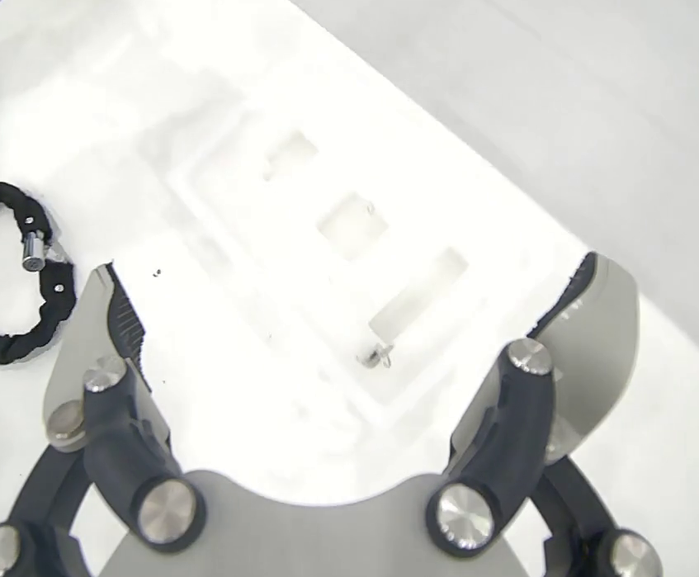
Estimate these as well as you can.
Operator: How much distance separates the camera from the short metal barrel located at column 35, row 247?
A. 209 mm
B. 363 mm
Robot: B
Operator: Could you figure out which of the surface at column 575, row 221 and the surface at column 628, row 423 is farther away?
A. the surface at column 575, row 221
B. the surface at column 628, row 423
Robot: A
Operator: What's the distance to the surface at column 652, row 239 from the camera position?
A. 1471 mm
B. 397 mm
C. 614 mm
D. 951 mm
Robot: D
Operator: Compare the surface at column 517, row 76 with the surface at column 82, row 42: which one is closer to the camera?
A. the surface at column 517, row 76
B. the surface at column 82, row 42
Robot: B
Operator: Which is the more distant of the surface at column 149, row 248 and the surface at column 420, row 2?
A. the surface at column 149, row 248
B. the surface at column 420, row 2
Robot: B
